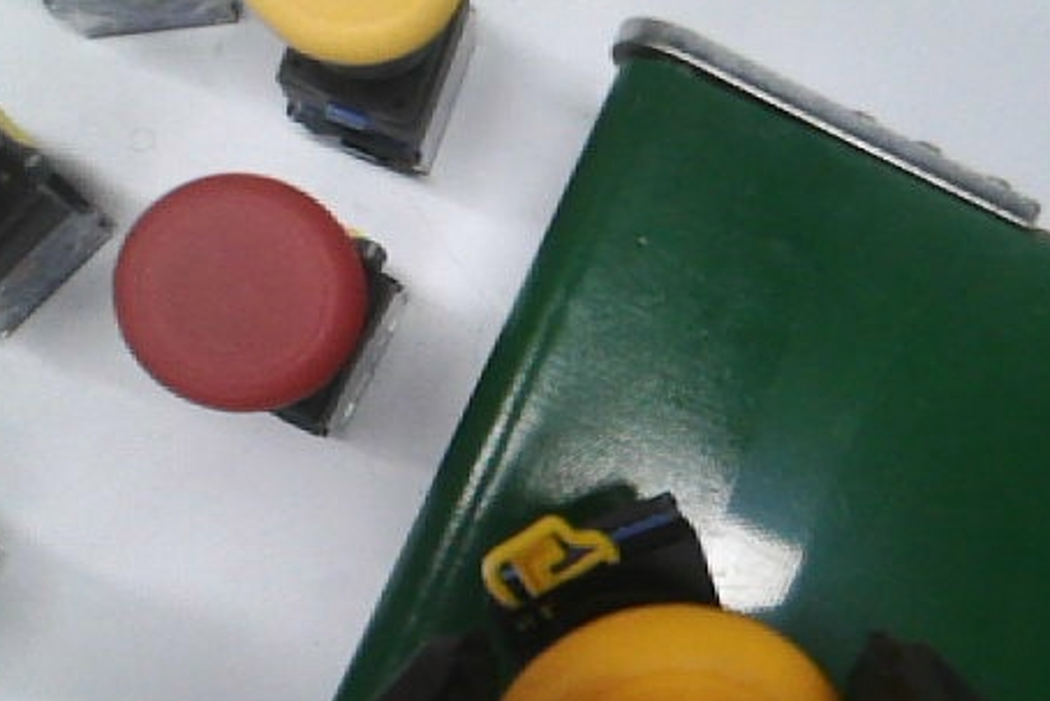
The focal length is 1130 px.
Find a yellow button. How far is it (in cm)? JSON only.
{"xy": [350, 10], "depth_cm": 18.4}
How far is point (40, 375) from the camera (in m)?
0.25
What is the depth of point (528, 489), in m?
0.19
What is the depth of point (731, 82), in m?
0.20
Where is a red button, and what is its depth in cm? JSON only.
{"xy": [241, 283], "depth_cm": 18.2}
